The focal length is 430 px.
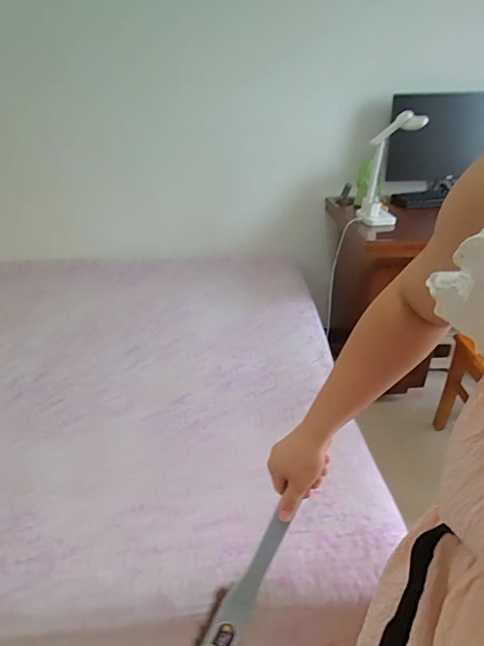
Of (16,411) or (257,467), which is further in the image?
(16,411)

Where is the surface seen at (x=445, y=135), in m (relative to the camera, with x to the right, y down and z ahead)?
(0.812, -0.745, 1.720)

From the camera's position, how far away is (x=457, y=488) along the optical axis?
0.309 metres

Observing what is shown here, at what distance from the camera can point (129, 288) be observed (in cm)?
178.2

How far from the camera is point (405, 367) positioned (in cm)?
47.9

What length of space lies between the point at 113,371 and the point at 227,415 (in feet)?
1.300

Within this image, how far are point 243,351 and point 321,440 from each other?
892mm

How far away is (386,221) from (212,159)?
68.1 cm

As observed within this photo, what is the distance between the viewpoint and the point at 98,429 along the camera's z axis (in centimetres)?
109.2

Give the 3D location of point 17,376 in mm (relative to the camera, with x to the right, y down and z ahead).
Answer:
(-679, 160, 1304)

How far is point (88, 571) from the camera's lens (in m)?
0.760

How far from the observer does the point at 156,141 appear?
41.11 inches

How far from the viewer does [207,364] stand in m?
1.313

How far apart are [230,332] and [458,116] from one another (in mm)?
1237

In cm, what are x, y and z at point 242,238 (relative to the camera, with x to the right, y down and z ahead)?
(0.2, -37.0, 189.1)

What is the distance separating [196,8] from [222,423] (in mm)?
848

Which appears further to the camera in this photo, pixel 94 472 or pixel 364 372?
pixel 94 472

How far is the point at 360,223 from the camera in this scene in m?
1.579

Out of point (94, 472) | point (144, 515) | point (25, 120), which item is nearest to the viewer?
point (144, 515)

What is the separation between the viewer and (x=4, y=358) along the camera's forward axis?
1.364 m

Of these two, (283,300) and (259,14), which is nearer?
(259,14)

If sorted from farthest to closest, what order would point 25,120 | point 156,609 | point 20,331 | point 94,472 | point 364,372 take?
point 20,331 → point 25,120 → point 94,472 → point 156,609 → point 364,372

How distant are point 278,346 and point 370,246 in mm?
446
